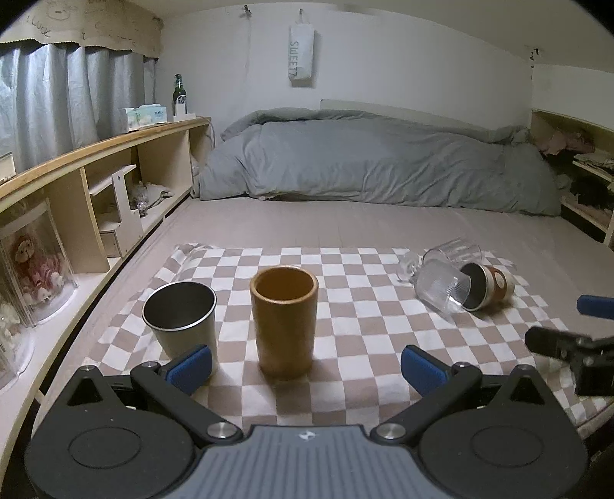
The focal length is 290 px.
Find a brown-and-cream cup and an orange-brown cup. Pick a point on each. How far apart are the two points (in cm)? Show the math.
Brown-and-cream cup: at (487, 284), depth ~ 40.2 cm
Orange-brown cup: at (284, 319), depth ~ 28.1 cm
Offset in the image plane ~ 32.0 cm
Depth offset = 40.2 - 28.1 = 12.1 cm
Distance = sqrt(offset in the image plane**2 + depth offset**2) = sqrt(32.0**2 + 12.1**2) = 34.2 cm
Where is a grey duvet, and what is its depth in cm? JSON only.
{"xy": [365, 165], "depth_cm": 109.5}
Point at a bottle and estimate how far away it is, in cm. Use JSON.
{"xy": [179, 94], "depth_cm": 111.9}
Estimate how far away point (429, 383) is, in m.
0.106
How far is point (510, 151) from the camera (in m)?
1.265
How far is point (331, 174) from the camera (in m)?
1.078
